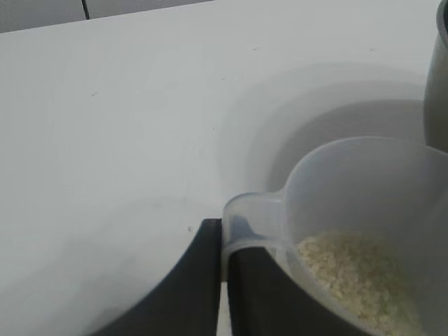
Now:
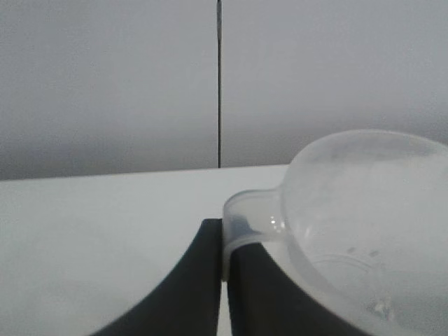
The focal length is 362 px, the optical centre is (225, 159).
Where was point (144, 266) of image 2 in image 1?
out of view
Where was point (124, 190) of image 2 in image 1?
out of view
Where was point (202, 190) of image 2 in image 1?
[56, 43]
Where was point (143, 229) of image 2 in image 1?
out of view
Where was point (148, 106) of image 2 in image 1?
out of view
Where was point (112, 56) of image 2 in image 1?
out of view
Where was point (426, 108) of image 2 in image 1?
out of view
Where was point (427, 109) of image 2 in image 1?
out of view
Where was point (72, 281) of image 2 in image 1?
out of view
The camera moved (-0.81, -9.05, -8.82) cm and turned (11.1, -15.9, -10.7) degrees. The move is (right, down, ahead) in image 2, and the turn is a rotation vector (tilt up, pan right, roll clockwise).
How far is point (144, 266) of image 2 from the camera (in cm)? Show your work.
In image 1: out of view, so can't triangulate
Depth ≈ 35.8 cm
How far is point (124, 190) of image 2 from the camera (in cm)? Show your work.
In image 1: out of view, so can't triangulate
Depth ≈ 45.1 cm
